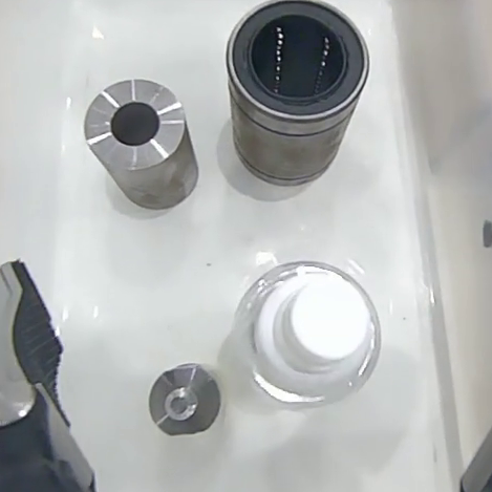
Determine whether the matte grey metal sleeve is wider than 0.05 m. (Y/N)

N

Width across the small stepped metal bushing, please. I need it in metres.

0.024

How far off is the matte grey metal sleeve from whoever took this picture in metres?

0.189

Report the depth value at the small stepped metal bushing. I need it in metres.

0.167

